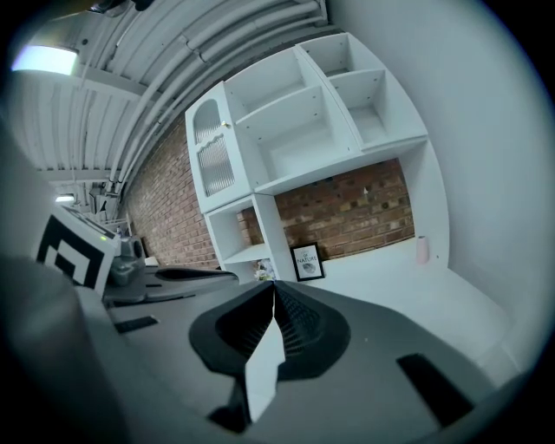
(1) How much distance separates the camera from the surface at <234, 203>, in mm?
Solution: 526 millimeters.
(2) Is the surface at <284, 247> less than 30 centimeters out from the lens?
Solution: No.
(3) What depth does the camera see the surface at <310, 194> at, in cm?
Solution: 71.4 centimeters.
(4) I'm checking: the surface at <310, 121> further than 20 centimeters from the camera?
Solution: Yes.
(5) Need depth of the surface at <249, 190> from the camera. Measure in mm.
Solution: 480 millimeters.
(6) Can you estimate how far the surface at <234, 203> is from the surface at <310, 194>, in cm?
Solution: 41.9 centimeters.
